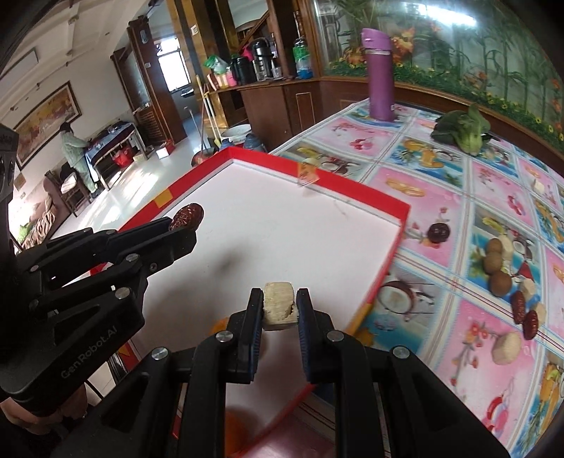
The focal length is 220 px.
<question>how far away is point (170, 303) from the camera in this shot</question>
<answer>About 17.1 cm</answer>
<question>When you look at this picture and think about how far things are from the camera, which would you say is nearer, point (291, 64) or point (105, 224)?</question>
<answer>Point (291, 64)</answer>
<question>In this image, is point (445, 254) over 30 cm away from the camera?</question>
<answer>No</answer>
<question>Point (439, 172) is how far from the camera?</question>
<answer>About 24.6 cm</answer>
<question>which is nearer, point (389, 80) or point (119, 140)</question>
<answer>Point (389, 80)</answer>
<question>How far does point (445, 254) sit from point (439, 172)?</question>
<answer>About 15.9 cm</answer>
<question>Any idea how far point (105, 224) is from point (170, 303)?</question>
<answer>About 256.8 cm</answer>
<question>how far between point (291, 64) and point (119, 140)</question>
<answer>About 291.2 cm</answer>
